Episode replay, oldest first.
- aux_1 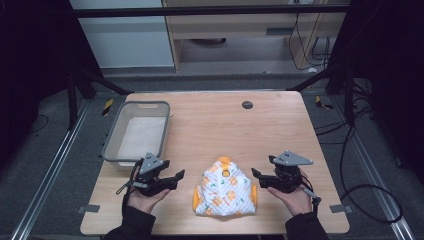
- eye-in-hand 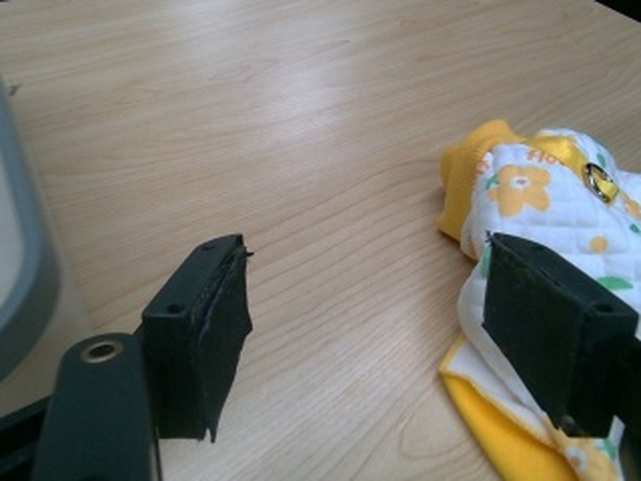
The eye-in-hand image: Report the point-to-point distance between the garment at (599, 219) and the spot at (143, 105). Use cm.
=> ~28.8 centimetres
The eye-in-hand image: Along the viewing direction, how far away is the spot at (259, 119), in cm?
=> Its depth is about 30.7 centimetres.
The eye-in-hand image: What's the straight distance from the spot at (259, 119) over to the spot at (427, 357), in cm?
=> About 19.8 centimetres, straight-line.
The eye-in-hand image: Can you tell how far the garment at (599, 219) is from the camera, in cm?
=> 18.3 centimetres or so.
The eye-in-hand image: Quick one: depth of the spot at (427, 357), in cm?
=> I'd estimate 20.7 centimetres.
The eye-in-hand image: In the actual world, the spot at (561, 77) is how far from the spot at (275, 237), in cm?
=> Best guess: 30.4 centimetres.
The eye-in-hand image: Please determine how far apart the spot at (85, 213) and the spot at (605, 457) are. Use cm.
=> Just about 27.2 centimetres.
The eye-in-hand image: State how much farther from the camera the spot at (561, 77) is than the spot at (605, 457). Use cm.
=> 21.5 centimetres more distance.
